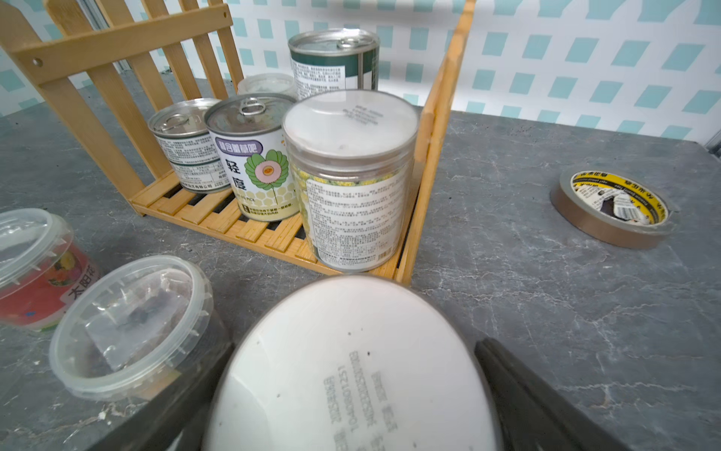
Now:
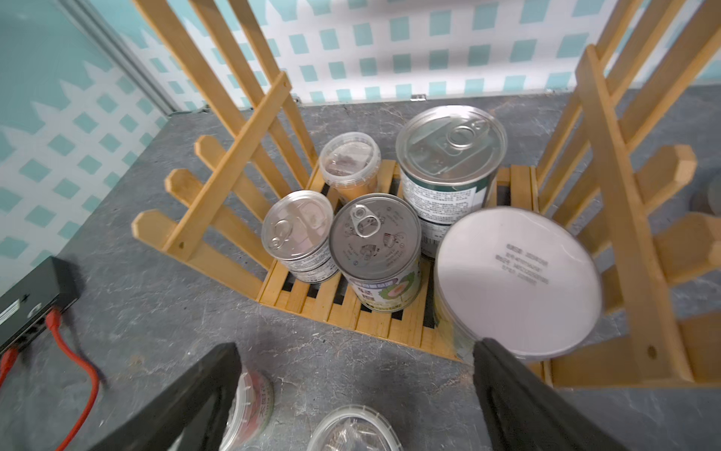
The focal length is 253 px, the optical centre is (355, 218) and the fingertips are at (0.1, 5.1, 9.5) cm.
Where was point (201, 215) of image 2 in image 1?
[78, 52]
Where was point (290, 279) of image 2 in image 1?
[177, 188]
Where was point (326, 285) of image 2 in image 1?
[212, 196]
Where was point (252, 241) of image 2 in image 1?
[141, 129]
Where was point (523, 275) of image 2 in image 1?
[360, 119]
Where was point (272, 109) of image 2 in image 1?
[203, 24]
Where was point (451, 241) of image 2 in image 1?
[312, 102]
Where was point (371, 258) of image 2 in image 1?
[243, 125]
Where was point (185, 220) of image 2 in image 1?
[53, 42]
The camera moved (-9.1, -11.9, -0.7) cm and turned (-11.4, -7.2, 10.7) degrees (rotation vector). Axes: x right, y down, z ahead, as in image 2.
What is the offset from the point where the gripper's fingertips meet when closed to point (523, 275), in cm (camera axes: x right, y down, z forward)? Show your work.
In image 1: (360, 119)
Lens distortion: small
With the camera's turn undone = (360, 119) rotated by (11.4, 7.2, -10.7) degrees = (368, 52)
Parallax in y = 52 - 275 = -223 px
Pixels from centre = 52 - 218 = -166 px
Depth = (focal length × move down - pixels from centre × move ahead) / parallax = (253 × (-11.9) - (-166) × (-0.7)) / (-223) = (-3010.7 - 116.2) / (-223) = -3126.9 / (-223) = 14.0 cm
Right of the camera ≈ 9.4 cm
Down from the camera ≈ 2.9 cm
From the fingertips = (right, down, depth) - fingertips = (9.4, 2.9, 14.0) - (0.1, 5.1, 9.5) = (9.3, -2.2, 4.5) cm
Between the fingers? no
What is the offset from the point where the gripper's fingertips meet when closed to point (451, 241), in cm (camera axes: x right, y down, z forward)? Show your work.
In image 1: (312, 102)
Lens distortion: small
With the camera's turn undone = (312, 102) rotated by (11.4, 7.2, -10.7) degrees = (313, 46)
Parallax in y = 46 - 241 = -195 px
Pixels from centre = 46 - 218 = -172 px
Depth = (focal length × move down - pixels from centre × move ahead) / parallax = (253 × (-11.9) - (-172) × (-0.7)) / (-195) = (-3010.7 - 120.4) / (-195) = -3131.1 / (-195) = 16.1 cm
Right of the camera ≈ 6.2 cm
Down from the camera ≈ 1.3 cm
From the fingertips = (right, down, depth) - fingertips = (6.2, 1.3, 16.1) - (0.1, 5.1, 9.5) = (6.1, -3.8, 6.6) cm
Between the fingers? no
